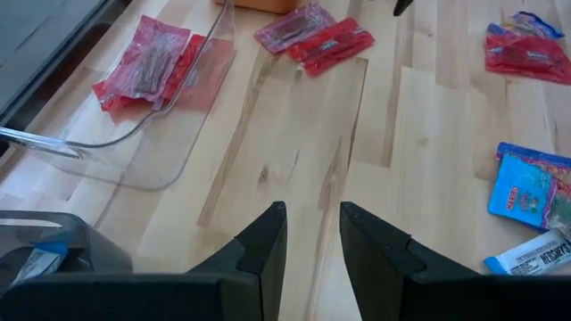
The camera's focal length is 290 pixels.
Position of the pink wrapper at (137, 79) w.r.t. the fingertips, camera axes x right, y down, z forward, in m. (-0.181, -0.114, 0.218)
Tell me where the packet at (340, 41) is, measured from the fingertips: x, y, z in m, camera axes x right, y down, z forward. (0.060, -0.183, 0.278)
